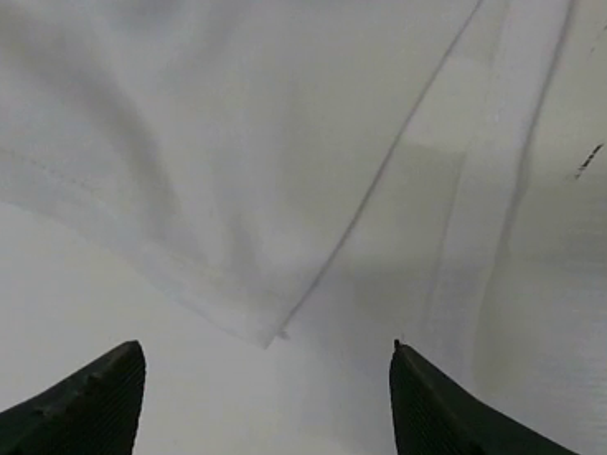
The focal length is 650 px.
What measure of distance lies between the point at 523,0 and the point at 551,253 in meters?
0.067

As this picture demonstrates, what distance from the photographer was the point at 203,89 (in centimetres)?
20.0

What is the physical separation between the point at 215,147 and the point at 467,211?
7.8cm

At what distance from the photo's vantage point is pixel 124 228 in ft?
0.710

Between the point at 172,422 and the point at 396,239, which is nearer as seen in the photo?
the point at 396,239

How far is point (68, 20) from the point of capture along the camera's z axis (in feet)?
0.684

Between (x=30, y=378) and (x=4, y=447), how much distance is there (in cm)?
17.3

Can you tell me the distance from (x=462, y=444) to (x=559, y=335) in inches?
4.34

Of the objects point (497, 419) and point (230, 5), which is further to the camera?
point (230, 5)

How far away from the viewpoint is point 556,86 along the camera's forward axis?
173mm

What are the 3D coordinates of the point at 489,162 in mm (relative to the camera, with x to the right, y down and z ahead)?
(51, -18, 182)

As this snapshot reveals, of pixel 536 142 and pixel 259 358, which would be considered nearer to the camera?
pixel 536 142

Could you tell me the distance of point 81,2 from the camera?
20.6 centimetres

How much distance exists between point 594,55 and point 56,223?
17.5cm

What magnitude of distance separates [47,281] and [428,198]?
0.138 metres

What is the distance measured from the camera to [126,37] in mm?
204

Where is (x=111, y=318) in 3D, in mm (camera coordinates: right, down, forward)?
(-68, 32, 225)

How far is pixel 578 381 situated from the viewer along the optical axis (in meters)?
0.186

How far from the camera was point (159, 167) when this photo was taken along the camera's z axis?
0.209 metres

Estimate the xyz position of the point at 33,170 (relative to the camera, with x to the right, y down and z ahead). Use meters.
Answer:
(-0.093, -0.019, 0.223)

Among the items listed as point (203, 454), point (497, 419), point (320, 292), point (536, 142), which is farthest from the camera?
point (203, 454)

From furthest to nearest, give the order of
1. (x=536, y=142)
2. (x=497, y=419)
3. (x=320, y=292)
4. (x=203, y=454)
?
(x=203, y=454) > (x=320, y=292) > (x=536, y=142) > (x=497, y=419)

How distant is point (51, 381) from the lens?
0.782ft
